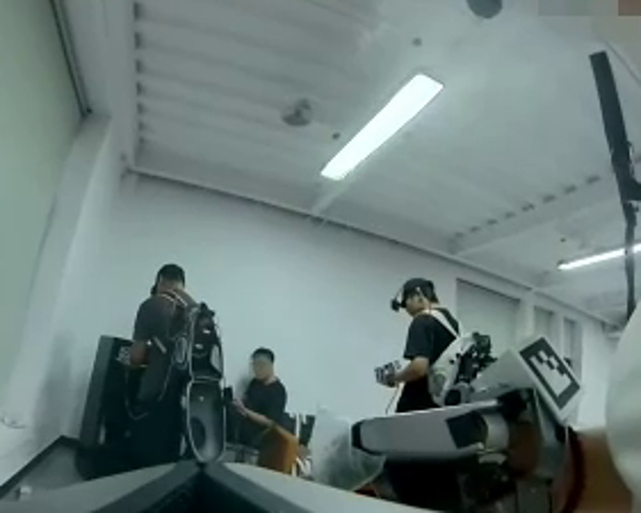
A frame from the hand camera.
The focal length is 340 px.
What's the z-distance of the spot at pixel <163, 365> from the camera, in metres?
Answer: Approximately 1.668 metres.
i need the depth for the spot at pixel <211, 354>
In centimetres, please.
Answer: Approximately 180.8 centimetres.
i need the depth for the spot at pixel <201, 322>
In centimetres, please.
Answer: Approximately 184.9 centimetres.
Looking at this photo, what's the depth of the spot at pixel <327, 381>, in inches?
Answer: Approximately 138.1 inches.
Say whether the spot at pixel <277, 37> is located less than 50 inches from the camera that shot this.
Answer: No.
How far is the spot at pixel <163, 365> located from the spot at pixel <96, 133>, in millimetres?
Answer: Approximately 1739 millimetres.
